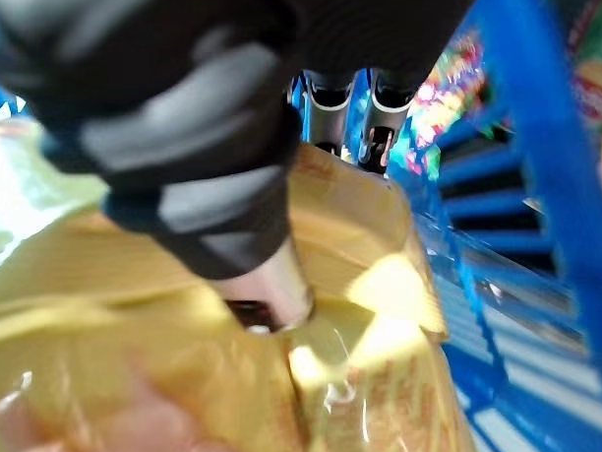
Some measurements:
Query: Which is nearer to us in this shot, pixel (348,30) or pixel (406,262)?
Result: pixel (348,30)
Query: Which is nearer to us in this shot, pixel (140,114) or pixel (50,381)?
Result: pixel (140,114)
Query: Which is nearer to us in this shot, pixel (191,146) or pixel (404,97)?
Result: pixel (191,146)
